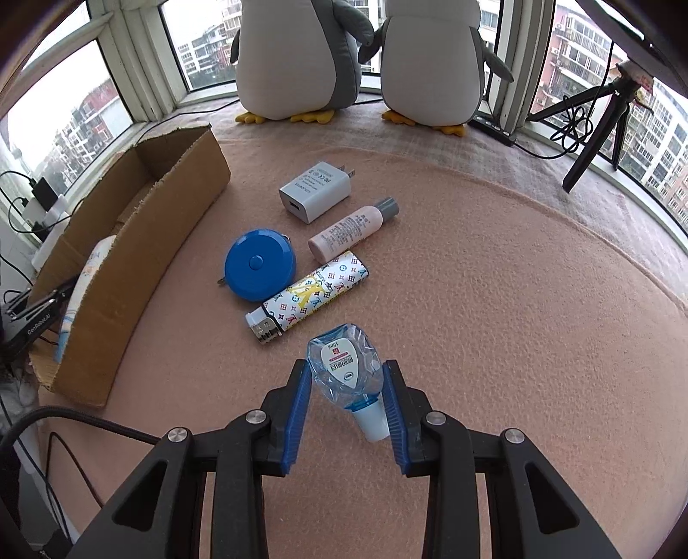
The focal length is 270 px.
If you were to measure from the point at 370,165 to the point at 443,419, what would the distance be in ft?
0.745

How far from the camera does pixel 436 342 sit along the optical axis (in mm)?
154

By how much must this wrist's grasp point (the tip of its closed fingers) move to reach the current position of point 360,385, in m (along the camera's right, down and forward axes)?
(0.005, -0.001, -0.023)

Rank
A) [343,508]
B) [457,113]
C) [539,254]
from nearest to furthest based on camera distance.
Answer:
[343,508]
[539,254]
[457,113]

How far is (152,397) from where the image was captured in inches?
5.72

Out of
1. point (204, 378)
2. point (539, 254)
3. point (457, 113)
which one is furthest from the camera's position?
point (457, 113)

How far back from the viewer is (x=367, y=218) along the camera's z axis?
176 millimetres

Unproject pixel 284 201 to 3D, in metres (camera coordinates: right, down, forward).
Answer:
(-0.050, -0.079, 0.201)

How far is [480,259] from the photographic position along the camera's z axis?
17.7 centimetres

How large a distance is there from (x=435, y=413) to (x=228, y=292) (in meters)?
0.157

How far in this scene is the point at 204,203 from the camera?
0.208 m

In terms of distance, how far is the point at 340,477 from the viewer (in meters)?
0.123

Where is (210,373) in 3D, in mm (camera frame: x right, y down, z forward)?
(-88, 48, 153)

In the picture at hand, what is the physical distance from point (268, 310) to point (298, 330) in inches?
0.88

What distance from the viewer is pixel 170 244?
0.183 m

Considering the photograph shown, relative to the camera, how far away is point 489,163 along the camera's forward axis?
0.767 ft

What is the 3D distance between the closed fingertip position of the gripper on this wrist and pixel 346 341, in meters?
0.024

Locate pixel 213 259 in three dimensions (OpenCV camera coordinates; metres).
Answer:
(-0.106, -0.032, 0.193)

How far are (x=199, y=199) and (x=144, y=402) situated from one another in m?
0.175

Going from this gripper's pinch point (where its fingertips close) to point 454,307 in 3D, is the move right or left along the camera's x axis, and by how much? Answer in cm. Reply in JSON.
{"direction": "right", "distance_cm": 6.9}

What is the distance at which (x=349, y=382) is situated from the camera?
0.107 m

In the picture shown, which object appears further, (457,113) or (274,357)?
(457,113)

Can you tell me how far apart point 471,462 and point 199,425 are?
6.13 inches

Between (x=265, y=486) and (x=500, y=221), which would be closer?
(x=265, y=486)

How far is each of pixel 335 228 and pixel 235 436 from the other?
138 mm

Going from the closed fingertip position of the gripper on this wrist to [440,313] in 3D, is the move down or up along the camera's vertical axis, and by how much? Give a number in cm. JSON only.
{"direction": "up", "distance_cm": 2.7}
